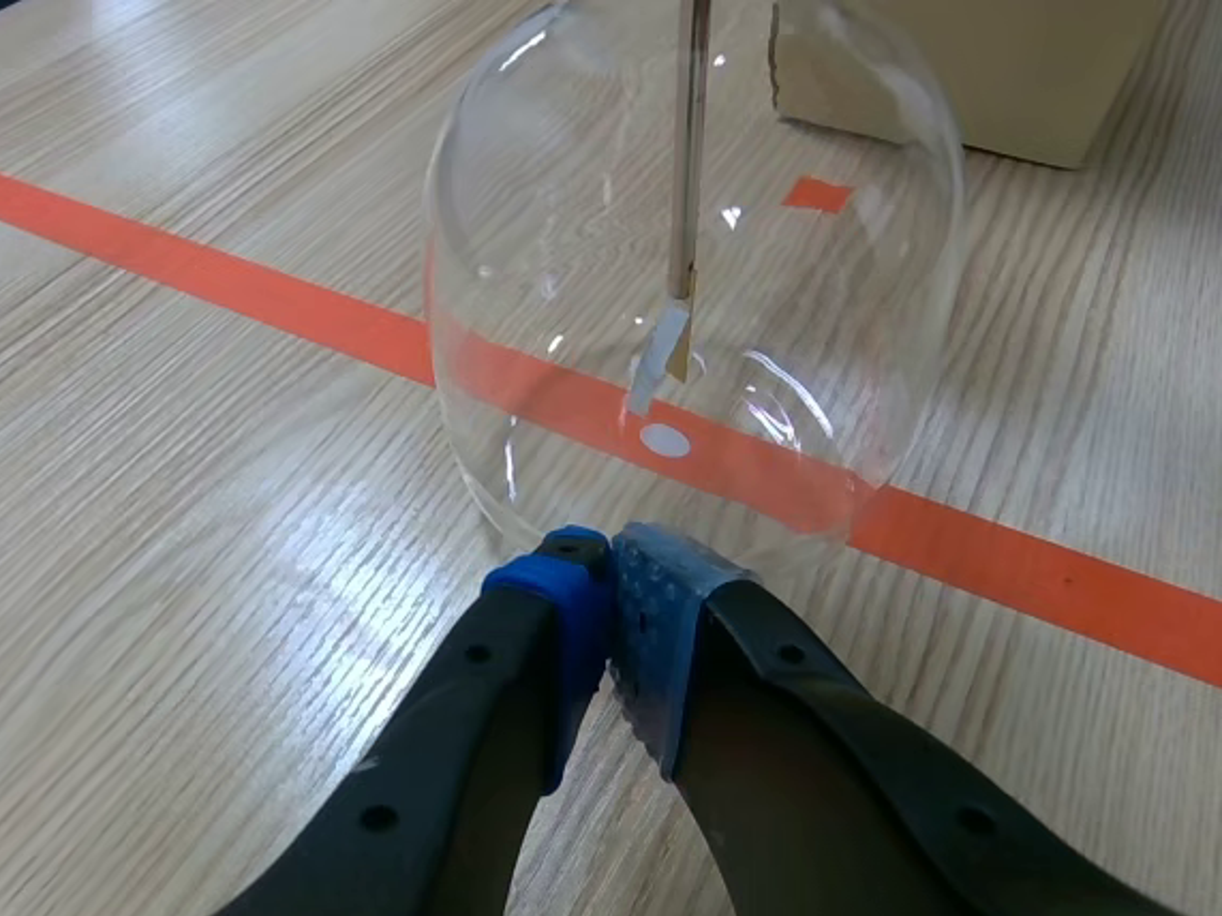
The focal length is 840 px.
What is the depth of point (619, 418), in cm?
19.9
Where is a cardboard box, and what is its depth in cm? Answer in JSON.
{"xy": [1030, 69], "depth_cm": 24.0}
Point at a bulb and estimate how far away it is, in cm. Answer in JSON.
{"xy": [739, 407], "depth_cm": 19.9}
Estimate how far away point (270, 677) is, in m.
0.165
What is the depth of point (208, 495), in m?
0.195
